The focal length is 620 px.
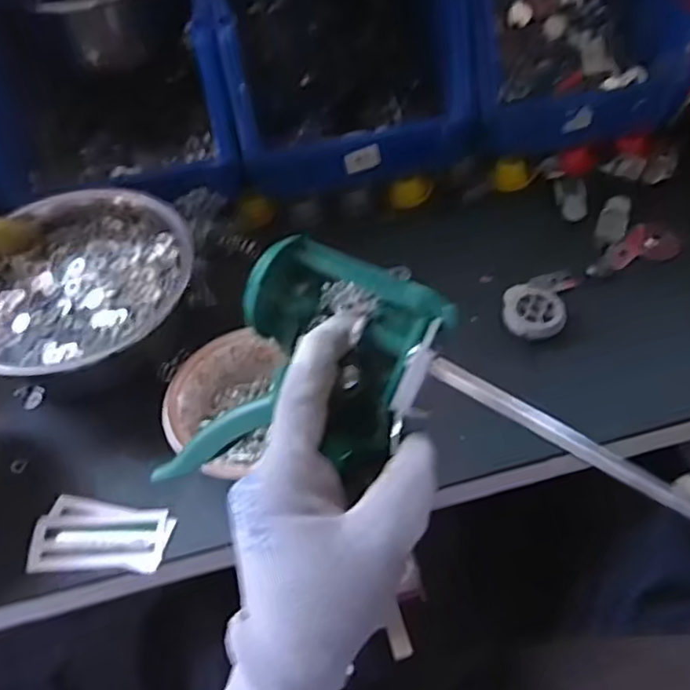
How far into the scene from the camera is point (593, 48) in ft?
2.229

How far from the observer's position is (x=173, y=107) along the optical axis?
2.371 ft

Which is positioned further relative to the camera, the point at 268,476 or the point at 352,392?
the point at 352,392

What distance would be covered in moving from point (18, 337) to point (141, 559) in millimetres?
192

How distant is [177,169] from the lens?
1.829 feet

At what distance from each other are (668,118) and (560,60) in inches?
4.83

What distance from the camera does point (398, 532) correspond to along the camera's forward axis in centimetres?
23.3

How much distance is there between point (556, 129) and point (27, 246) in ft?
1.549

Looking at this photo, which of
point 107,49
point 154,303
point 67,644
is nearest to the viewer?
point 154,303

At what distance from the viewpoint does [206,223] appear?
0.580 meters

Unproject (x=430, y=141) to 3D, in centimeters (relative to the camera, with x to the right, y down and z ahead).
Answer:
(8.0, -17.7, 61.5)

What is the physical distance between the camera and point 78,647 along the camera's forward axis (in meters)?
0.871

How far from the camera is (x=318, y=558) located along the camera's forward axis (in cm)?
22.7

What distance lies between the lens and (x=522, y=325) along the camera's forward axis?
1.640 ft

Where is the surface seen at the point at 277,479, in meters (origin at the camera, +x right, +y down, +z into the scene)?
(-0.026, 0.055, 0.237)

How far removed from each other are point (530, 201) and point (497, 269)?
96 millimetres

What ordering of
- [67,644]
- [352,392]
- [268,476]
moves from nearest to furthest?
[268,476] < [352,392] < [67,644]

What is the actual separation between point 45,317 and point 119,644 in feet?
2.004

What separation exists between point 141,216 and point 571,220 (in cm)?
38.0

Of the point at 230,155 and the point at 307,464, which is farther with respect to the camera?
the point at 230,155

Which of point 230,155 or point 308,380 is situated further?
point 230,155

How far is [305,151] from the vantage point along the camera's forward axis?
1.889 ft

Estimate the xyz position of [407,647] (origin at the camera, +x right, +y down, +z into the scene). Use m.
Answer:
(0.051, 0.250, 0.472)
